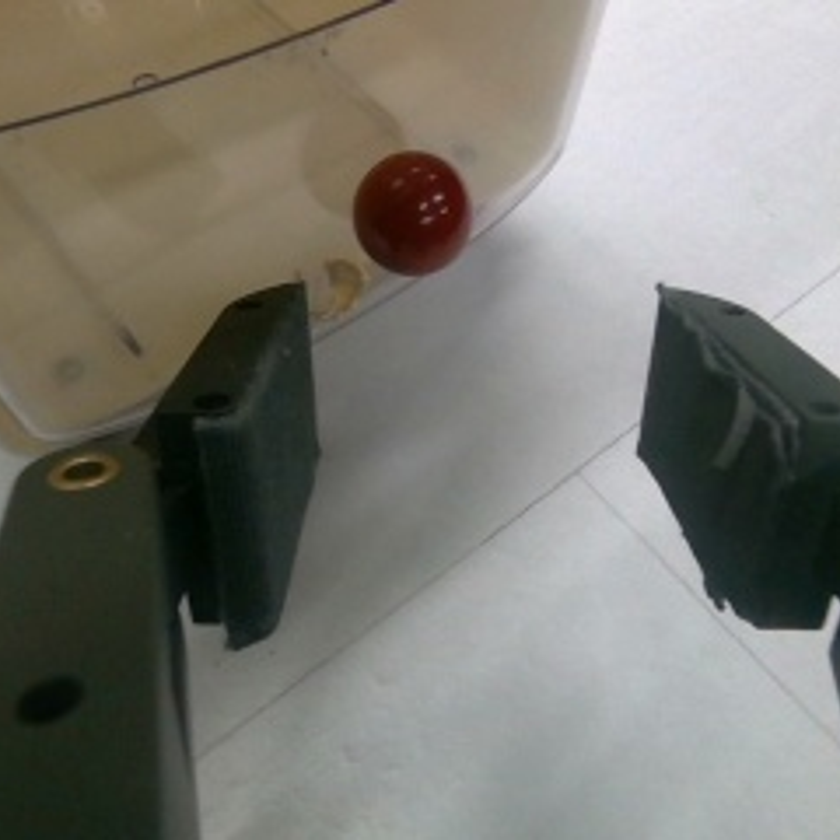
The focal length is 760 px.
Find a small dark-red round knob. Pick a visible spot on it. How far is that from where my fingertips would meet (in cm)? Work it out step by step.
Where the fingertips would meet: pixel (464, 387), depth: about 10.8 cm
Small dark-red round knob: pixel (411, 208), depth: about 10.5 cm
Forward = object depth - fingertip depth = 10.5 - 10.8 = -0.3 cm
Right of the fingertips: about -0.7 cm
Down from the fingertips: about -2.5 cm
Total distance = sqrt(forward^2 + right^2 + down^2) = sqrt((-0.3)^2 + (-0.7)^2 + (-2.5)^2) = 2.6 cm
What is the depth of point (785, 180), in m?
0.199
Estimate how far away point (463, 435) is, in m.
0.154
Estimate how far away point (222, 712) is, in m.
0.125
